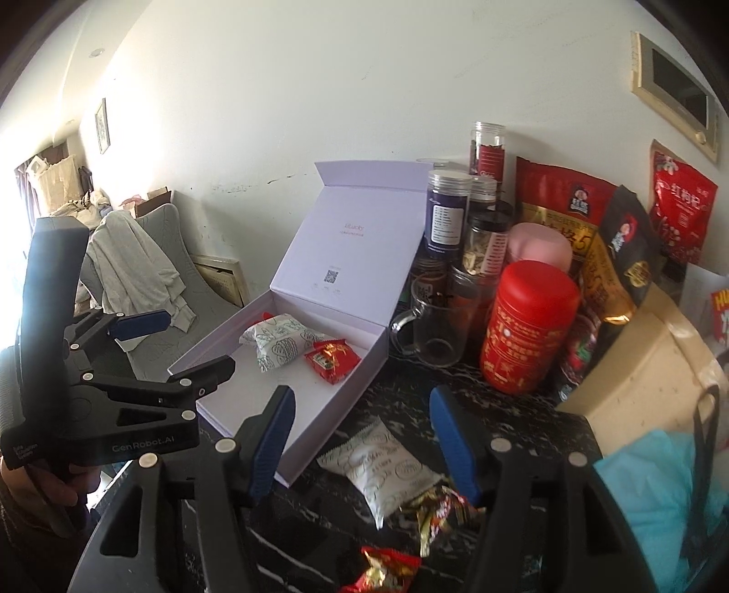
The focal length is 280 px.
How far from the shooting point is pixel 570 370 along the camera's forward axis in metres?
0.272

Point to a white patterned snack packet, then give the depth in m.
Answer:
(280,345), 0.372 m

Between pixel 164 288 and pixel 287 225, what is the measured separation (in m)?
0.485

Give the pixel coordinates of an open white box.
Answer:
(255, 411)

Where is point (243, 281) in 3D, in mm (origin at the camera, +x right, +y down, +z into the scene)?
(-435, -123, 959)

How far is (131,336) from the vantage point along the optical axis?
165mm

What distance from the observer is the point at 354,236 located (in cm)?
42.2

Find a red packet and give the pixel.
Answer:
(387, 568)

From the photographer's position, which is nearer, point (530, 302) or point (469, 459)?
point (469, 459)

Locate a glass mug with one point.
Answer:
(431, 319)

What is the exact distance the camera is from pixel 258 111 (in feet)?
1.747

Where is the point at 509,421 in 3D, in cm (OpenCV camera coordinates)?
(18.0, 13.0, 29.4)

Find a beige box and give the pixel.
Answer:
(638,379)

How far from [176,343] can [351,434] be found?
2.551ft

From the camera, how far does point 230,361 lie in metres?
0.170

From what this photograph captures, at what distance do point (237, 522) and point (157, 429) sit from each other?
0.259 feet

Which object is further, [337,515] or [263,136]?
[263,136]

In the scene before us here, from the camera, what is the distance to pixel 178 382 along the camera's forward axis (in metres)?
0.127

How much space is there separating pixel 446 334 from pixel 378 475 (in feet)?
0.626

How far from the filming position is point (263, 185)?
2.197ft

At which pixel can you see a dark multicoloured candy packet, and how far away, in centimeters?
[440, 509], 19.3 centimeters

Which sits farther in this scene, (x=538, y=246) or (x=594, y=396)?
(x=538, y=246)

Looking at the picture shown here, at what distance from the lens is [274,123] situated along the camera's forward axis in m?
0.541
